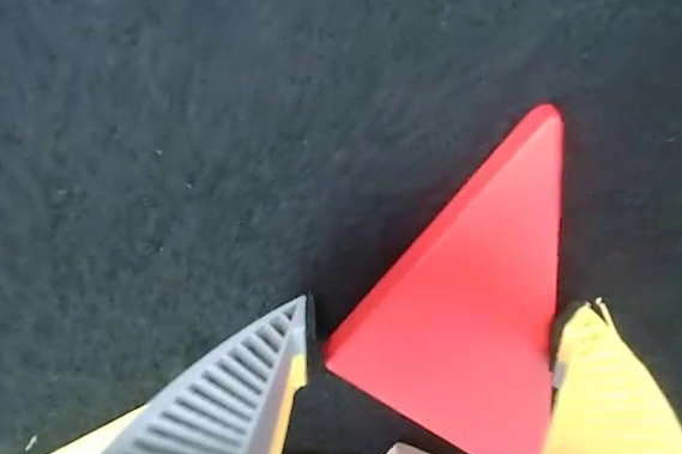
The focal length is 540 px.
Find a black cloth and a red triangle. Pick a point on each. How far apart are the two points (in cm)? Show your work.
Black cloth: pixel (217, 134), depth: about 10.8 cm
Red triangle: pixel (446, 341), depth: about 11.8 cm
Gap across the image: about 6.4 cm
Depth gap = 11.8 - 10.8 = 1.0 cm
Total distance = sqrt(gap across the image^2 + depth gap^2) = sqrt(6.4^2 + 1.0^2) = 6.5 cm
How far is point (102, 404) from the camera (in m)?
0.137
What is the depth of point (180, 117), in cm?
10.6
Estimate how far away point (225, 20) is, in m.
0.099
